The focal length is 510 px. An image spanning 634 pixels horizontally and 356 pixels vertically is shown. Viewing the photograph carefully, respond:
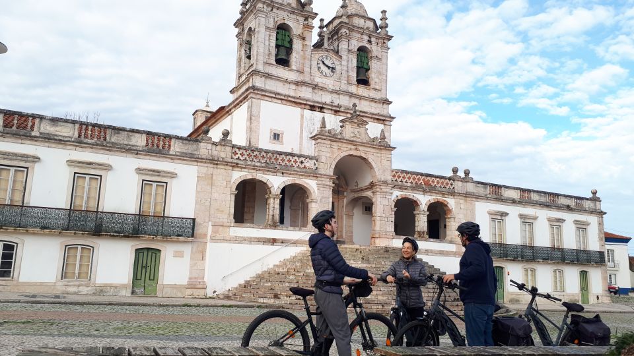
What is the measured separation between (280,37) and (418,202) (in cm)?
1075

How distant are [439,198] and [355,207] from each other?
4154mm

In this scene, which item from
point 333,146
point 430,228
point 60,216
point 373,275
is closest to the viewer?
point 373,275

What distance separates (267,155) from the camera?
20938 millimetres

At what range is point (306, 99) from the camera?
25.4 m

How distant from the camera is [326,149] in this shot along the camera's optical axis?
72.7ft

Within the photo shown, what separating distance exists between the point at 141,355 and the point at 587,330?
493cm

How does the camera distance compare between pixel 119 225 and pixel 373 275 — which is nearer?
pixel 373 275

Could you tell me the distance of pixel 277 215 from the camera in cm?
2078

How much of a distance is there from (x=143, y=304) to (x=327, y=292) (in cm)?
1057

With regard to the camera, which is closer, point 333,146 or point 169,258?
point 169,258

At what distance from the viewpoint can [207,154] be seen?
19.6 m

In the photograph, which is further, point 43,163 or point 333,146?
point 333,146

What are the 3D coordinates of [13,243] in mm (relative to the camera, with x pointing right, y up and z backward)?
(-9906, -2145, -16484)

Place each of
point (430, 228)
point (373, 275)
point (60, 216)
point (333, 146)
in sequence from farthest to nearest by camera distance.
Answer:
point (430, 228)
point (333, 146)
point (60, 216)
point (373, 275)

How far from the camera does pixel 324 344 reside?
4.99 metres

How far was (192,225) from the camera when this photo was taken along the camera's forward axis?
736 inches

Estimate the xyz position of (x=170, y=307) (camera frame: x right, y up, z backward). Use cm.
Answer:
(-406, -360, -1400)

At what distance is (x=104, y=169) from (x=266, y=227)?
6.42 m

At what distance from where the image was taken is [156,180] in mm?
18688

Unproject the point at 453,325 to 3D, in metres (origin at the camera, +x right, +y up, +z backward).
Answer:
(1.57, -1.70, -5.82)

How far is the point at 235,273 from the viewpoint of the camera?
19.2 metres

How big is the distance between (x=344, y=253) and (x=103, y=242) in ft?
29.8
